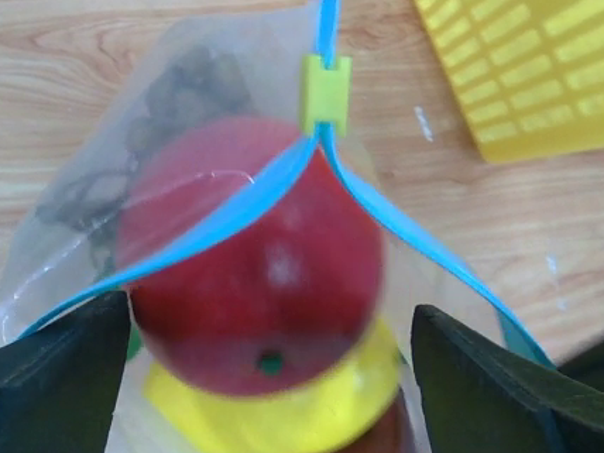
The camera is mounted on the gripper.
depth from camera for the surface at (570, 199)
In centimeters, please. Format: JSON
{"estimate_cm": 43.3}

Using depth, how far is the surface at (570, 199) from the surface at (424, 116)? In centimeters, please. Format: JSON
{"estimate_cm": 13.5}

Looking at this photo, what's the depth of the surface at (424, 116)? In centimeters, please. Format: JSON
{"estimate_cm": 40.5}

Tell me if the surface at (505, 249) is nearer to the camera than 70 centimeters. Format: JSON
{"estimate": true}

Distance of the surface at (203, 20) relative to the surface at (34, 347)? In centimeters, please. Format: JSON
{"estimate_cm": 31.1}

How much farther than the surface at (34, 347) is the surface at (203, 20) from the camera? In centimeters, please. Format: JSON
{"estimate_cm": 26.7}

Along the viewing direction, how far away is the surface at (189, 51)? In centimeters, please. Format: JSON
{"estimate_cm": 36.0}

